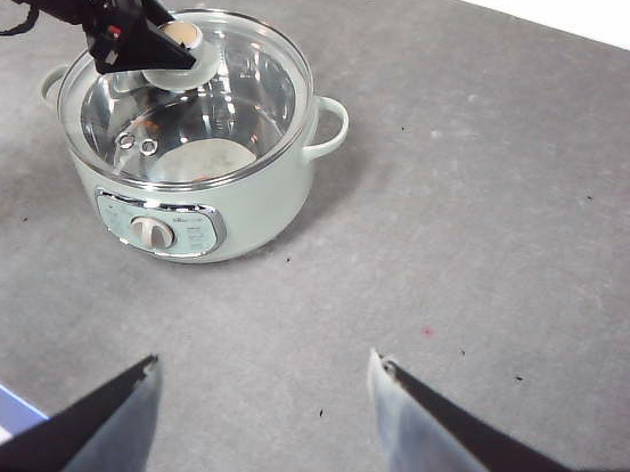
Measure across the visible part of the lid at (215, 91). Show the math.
Actual size ≈ 23.3 cm
Edge pixels: (75, 153), (301, 54)
Size in pixels = √((301 - 75)² + (153 - 54)²) = 247 px
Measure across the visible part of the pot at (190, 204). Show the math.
Actual size ≈ 23.2 cm
Edge pixels: (86, 189), (312, 84)
Size in pixels = √((312 - 86)² + (189 - 84)²) = 249 px
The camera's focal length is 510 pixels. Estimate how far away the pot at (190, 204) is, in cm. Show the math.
Depth = focal length · actual size / size in pixels = 510 · 23.2 / 249 = 47.5 cm
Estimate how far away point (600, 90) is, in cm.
65.9
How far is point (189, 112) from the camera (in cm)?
57.2
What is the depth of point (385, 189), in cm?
58.9
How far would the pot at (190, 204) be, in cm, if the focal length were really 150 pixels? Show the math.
Depth = focal length · actual size / size in pixels = 150 · 23.2 / 249 = 14.0 cm
